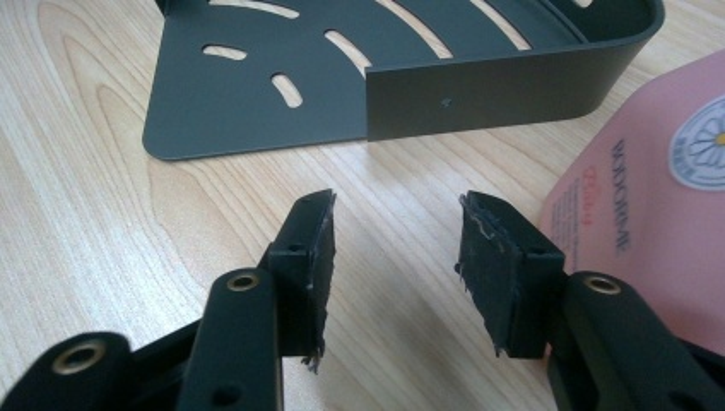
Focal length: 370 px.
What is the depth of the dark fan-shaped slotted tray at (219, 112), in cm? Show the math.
True size: about 21.0 cm
Edge pixels: (154, 79), (614, 79)
Size in the image = 614 - 154 = 460 px
Distance from the camera = focal length * true size / size in the image = 370 * 21.0 / 460 = 16.9 cm
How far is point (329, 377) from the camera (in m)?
0.122
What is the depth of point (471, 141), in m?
0.165
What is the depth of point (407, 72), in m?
0.133
